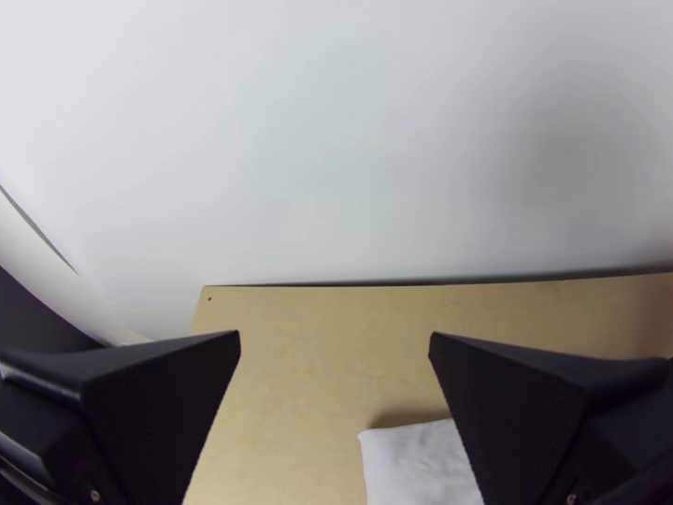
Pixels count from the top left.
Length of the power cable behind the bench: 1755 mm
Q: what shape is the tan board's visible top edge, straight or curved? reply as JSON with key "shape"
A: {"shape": "straight"}
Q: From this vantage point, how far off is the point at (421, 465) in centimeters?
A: 32.6 cm
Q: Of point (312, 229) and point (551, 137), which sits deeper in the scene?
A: point (312, 229)
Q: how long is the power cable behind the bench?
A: The power cable behind the bench is 1755 mm long.
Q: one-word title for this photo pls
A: Workspace
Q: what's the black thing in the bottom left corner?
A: a gripper finger
